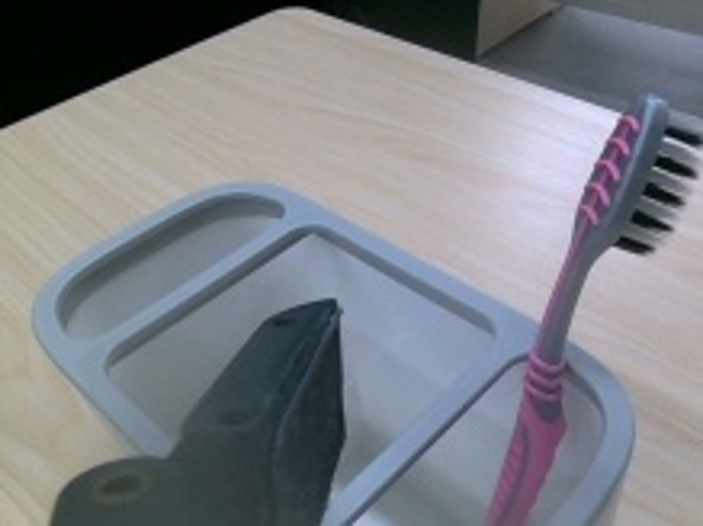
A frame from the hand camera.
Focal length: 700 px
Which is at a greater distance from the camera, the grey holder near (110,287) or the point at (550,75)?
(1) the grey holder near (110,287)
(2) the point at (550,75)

(2) the point at (550,75)

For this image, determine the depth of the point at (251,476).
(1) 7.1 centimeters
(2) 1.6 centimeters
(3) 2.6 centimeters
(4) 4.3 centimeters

(1) 7.1 centimeters

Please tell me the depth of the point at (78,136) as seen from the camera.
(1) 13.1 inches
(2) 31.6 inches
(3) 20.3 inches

(3) 20.3 inches

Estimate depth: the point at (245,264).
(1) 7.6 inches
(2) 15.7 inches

(1) 7.6 inches

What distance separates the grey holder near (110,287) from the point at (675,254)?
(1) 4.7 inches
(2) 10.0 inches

(2) 10.0 inches

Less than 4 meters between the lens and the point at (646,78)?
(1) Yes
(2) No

(1) Yes

